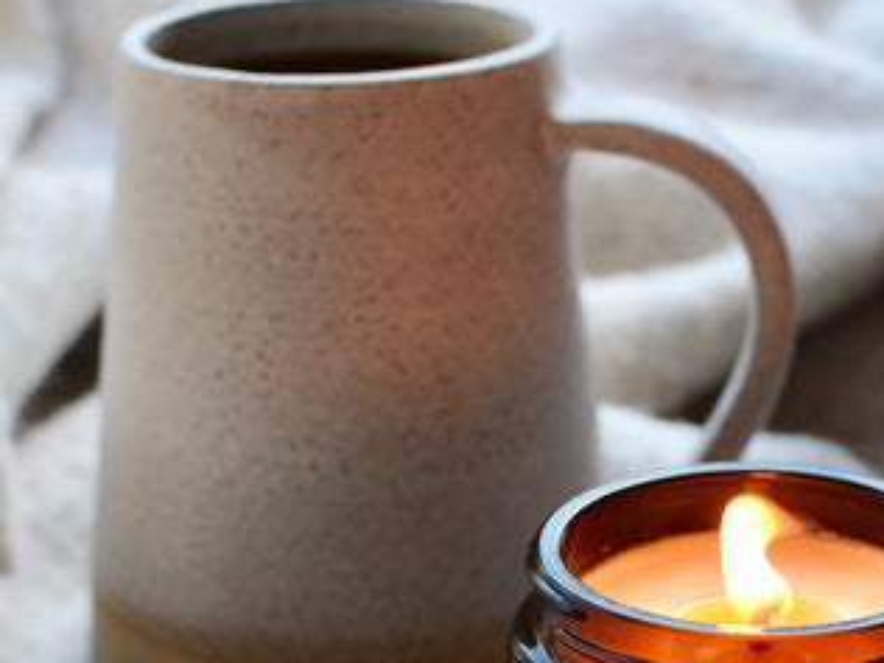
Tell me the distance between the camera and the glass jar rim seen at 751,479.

18.5 in.

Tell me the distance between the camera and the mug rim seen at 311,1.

21.2 in.

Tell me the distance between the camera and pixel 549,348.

20.6 in.

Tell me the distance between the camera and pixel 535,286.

20.4 in.

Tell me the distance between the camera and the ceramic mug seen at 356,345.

20.0 in.

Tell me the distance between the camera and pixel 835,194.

26.2 in.

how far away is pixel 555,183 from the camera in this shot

20.5 in.

